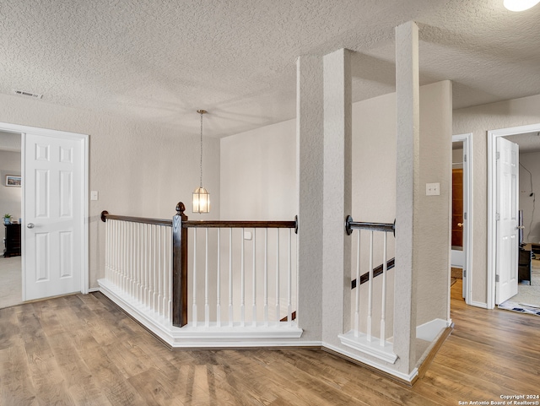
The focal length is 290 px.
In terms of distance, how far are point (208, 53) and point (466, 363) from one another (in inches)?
116

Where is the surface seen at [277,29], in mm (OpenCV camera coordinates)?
(47, -1143, 1940)

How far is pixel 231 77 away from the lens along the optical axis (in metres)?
2.66

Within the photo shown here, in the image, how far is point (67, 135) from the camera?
11.4 ft

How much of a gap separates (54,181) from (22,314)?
4.76 ft

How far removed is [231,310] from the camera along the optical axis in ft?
7.63

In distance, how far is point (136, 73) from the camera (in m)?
2.58

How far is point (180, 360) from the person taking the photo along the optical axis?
2.09m

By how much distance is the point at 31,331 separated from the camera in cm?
254

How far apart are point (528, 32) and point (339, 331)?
2390 millimetres

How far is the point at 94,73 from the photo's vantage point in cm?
258

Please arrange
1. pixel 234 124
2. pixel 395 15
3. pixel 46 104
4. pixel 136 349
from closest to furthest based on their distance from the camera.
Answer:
pixel 395 15 < pixel 136 349 < pixel 46 104 < pixel 234 124

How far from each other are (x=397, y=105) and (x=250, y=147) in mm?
2987

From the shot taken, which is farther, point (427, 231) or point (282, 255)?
point (282, 255)

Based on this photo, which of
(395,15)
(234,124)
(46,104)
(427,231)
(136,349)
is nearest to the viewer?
(395,15)

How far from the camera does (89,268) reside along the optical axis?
11.9 feet

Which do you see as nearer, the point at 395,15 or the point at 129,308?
the point at 395,15

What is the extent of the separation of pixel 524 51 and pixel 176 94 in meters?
2.98

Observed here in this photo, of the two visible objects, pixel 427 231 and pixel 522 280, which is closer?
pixel 427 231

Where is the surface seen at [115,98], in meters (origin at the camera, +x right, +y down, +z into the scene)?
(-1.68, -1.14, 3.19)

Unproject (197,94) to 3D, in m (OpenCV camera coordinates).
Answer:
(-0.76, -1.14, 3.09)

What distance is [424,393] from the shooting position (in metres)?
1.74

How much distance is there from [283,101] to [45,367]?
3.09 m
